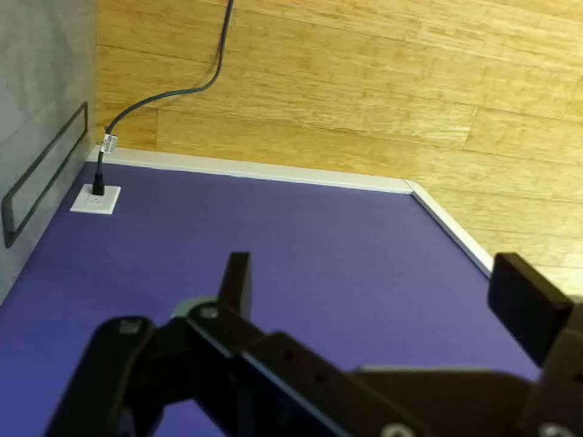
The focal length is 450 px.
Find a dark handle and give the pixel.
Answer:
[45,152]

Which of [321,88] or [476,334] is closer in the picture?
[476,334]

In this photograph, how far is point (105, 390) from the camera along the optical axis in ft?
0.283

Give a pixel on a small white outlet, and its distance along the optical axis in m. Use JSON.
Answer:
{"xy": [91, 205], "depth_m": 0.853}

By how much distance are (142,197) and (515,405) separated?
91.2 centimetres

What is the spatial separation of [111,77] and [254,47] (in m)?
0.339

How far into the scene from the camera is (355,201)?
112.2cm

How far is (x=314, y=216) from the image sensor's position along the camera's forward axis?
100.1cm

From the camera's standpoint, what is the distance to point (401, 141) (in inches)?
49.12

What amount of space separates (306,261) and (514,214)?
3.121 ft

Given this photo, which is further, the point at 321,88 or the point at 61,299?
the point at 321,88

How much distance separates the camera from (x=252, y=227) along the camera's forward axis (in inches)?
35.52

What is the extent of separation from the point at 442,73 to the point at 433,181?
0.320m

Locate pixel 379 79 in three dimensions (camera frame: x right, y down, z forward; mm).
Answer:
(225, -358, 1146)

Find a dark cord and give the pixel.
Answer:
(164,96)

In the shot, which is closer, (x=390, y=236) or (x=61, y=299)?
(x=61, y=299)

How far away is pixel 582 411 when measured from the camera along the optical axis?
74mm

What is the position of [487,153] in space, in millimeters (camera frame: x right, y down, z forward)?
(581, -192, 1325)

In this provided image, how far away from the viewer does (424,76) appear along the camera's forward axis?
1.165 metres

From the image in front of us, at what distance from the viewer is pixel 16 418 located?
46.0 centimetres
